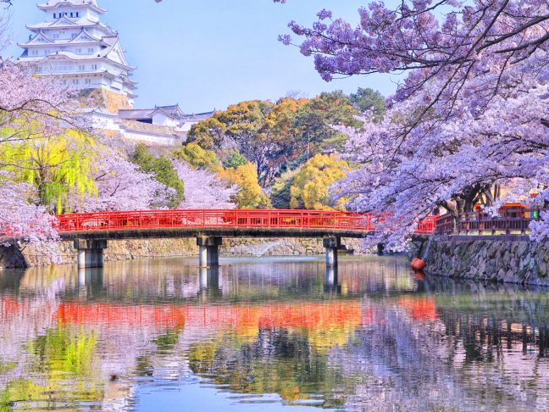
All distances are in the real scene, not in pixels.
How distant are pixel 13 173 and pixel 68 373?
2477 centimetres

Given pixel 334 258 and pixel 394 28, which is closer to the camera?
pixel 394 28

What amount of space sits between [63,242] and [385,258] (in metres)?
17.8

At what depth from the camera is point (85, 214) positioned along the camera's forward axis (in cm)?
3646

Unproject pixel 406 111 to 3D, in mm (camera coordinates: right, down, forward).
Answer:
(4896, -3511, 32730)

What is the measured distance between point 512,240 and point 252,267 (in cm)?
1584

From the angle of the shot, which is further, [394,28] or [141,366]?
[141,366]

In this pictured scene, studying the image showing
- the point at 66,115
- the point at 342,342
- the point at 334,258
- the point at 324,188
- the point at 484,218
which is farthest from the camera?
the point at 324,188

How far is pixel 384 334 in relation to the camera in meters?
14.3

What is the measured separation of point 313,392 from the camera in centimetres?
934

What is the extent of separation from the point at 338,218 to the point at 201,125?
1324 inches

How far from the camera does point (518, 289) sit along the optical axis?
2294 centimetres

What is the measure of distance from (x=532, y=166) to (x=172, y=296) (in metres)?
9.77

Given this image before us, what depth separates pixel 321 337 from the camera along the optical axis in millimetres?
14038

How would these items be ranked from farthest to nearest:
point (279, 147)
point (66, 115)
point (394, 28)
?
point (279, 147), point (66, 115), point (394, 28)

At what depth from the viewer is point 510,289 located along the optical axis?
23.0m

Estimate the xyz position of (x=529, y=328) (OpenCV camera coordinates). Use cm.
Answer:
(419, 201, 1448)

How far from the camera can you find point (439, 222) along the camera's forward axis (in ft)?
118

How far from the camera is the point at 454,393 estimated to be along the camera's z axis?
9078 millimetres

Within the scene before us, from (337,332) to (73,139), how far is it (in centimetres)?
2342

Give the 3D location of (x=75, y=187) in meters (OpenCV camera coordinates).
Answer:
(-8.90, -0.82, 39.47)

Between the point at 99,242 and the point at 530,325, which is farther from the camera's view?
the point at 99,242

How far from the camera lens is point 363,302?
21.0m
